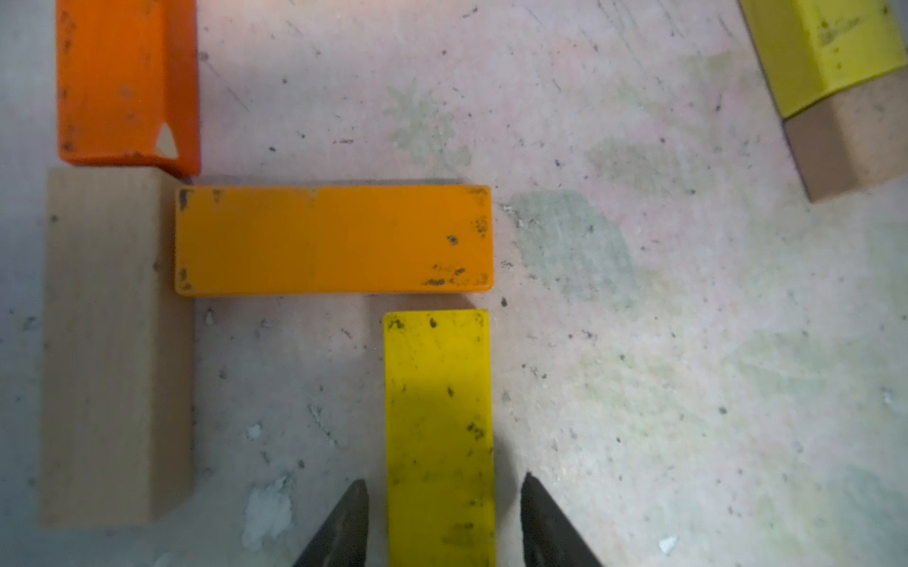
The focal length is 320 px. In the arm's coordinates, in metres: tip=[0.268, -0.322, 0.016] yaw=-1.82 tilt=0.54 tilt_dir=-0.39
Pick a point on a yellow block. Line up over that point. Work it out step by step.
Yellow block: at (438, 416)
Going straight down, the gripper lands at: (444, 482)
Error right in the image ≈ -0.003 m
Error up in the image ≈ 0.021 m
Image right, in the arm's axes = (cos(yaw), sin(yaw)) = (cos(-1.82), sin(-1.82)) = (-0.247, -0.969)
Image up, in the arm's axes = (-sin(yaw), cos(yaw)) = (0.969, -0.247)
Move = error right × image right + error up × image up = -0.003 × (-0.247, -0.969) + 0.021 × (0.969, -0.247) = (0.021, -0.002) m
Goal = tip + move = (0.268, -0.322) + (0.021, -0.002) = (0.289, -0.324) m
Distance to move = √(0.021² + (-0.002)²) = 0.021 m
Lined up before moving (within 0.02 m)? 0.021 ≥ 0.02, so no
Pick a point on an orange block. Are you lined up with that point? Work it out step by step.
Orange block: at (118, 82)
Going straight down, the gripper lands at: (444, 482)
Error right in the image ≈ -0.086 m
Error up in the image ≈ 0.104 m
Image right, in the arm's axes = (cos(yaw), sin(yaw)) = (cos(-1.82), sin(-1.82)) = (-0.247, -0.969)
Image up, in the arm's axes = (-sin(yaw), cos(yaw)) = (0.969, -0.247)
Move = error right × image right + error up × image up = -0.086 × (-0.247, -0.969) + 0.104 × (0.969, -0.247) = (0.122, 0.058) m
Goal = tip + move = (0.268, -0.322) + (0.122, 0.058) = (0.390, -0.264) m
Distance to move = √(0.122² + 0.058²) = 0.135 m
Lined up (within 0.02 m)? 0.135 ≥ 0.02, so no
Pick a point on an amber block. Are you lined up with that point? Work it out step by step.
Amber block: at (333, 241)
Going straight down, the gripper lands at: (444, 482)
Error right in the image ≈ -0.031 m
Error up in the image ≈ 0.065 m
Image right, in the arm's axes = (cos(yaw), sin(yaw)) = (cos(-1.82), sin(-1.82)) = (-0.247, -0.969)
Image up, in the arm's axes = (-sin(yaw), cos(yaw)) = (0.969, -0.247)
Move = error right × image right + error up × image up = -0.031 × (-0.247, -0.969) + 0.065 × (0.969, -0.247) = (0.071, 0.014) m
Goal = tip + move = (0.268, -0.322) + (0.071, 0.014) = (0.339, -0.308) m
Distance to move = √(0.071² + 0.014²) = 0.072 m
Lined up (within 0.02 m)? 0.072 ≥ 0.02, so no
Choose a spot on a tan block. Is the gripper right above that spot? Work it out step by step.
Tan block: at (105, 344)
Going straight down, the gripper lands at: (444, 482)
Error right in the image ≈ -0.088 m
Error up in the image ≈ 0.039 m
Image right, in the arm's axes = (cos(yaw), sin(yaw)) = (cos(-1.82), sin(-1.82)) = (-0.247, -0.969)
Image up, in the arm's axes = (-sin(yaw), cos(yaw)) = (0.969, -0.247)
Move = error right × image right + error up × image up = -0.088 × (-0.247, -0.969) + 0.039 × (0.969, -0.247) = (0.060, 0.076) m
Goal = tip + move = (0.268, -0.322) + (0.060, 0.076) = (0.328, -0.246) m
Distance to move = √(0.060² + 0.076²) = 0.097 m
Lined up (within 0.02 m)? 0.097 ≥ 0.02, so no
